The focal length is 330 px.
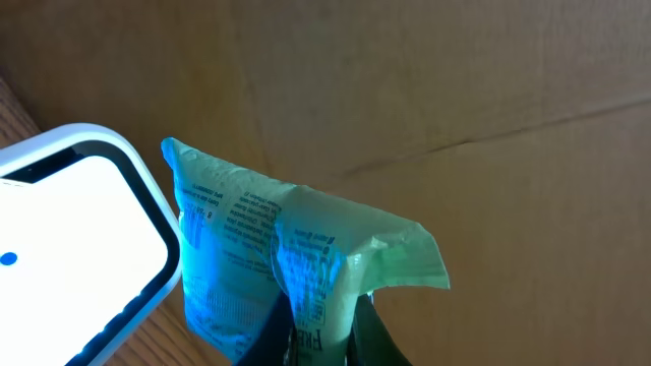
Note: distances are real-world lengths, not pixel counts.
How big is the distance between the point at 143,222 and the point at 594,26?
0.249m

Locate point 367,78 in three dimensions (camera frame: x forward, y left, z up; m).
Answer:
(0.194, -0.027, 0.060)

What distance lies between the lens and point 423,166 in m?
0.217

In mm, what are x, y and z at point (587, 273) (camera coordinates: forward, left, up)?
(247, -201, -70)

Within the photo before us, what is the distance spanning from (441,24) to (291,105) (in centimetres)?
9.6

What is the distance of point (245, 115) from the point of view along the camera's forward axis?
0.686 ft

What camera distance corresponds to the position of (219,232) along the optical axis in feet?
0.332

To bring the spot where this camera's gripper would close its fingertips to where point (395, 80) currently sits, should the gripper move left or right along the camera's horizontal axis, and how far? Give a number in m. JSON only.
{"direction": "right", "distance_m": 0.043}

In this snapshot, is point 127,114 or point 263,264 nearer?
point 263,264

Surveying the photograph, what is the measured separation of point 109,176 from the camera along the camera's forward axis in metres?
0.138

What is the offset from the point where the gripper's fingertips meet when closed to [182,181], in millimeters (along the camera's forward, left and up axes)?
(14, 46, 35)

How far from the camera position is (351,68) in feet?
0.630

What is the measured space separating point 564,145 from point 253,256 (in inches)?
8.14

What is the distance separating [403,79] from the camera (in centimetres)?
19.3

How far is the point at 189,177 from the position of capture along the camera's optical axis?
0.108 m

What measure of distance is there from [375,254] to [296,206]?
25mm

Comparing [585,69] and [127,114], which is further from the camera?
[127,114]

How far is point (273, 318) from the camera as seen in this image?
0.071 metres

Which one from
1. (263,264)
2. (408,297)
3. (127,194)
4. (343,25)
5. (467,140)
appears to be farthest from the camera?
(408,297)

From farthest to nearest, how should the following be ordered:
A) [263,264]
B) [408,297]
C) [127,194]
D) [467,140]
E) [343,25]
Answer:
[408,297]
[467,140]
[343,25]
[127,194]
[263,264]

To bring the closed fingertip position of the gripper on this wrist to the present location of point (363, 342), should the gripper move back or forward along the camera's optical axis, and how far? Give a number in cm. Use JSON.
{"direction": "back", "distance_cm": 3.3}

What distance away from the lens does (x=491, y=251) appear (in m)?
0.243

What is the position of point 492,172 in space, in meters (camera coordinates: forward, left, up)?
(0.215, -0.112, 0.006)

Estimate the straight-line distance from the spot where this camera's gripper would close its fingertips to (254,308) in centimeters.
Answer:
2.0

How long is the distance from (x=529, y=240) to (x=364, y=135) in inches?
5.70

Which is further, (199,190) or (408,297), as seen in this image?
(408,297)
